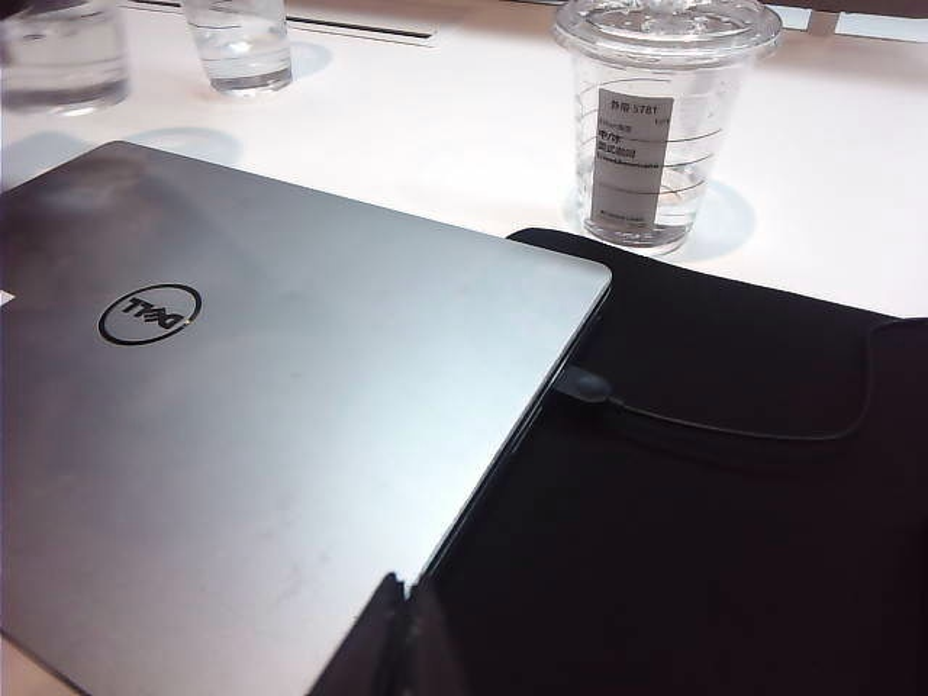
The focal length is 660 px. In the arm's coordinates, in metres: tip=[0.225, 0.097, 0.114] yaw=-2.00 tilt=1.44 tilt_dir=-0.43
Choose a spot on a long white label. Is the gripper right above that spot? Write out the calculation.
Long white label: at (637, 145)
Going straight down, the gripper lands: below the image
Offset right in the image ≈ 0.077 m
Offset up in the image ≈ 0.231 m
Image right, in the arm's axes = (cos(yaw), sin(yaw)) = (cos(-2.00), sin(-2.00)) = (-0.416, -0.909)
Image up, in the arm's axes = (-sin(yaw), cos(yaw)) = (0.909, -0.416)
Move = offset right · image right + offset up · image up = 0.077 · (-0.416, -0.909) + 0.231 · (0.909, -0.416) = (0.178, -0.166) m
New position = tip + move = (0.225, 0.097) + (0.178, -0.166) = (0.403, -0.069) m
Distance to move = √(0.178² + (-0.166)²) = 0.243 m
Lined up (within 0.02 m)? 0.243 ≥ 0.02, so no
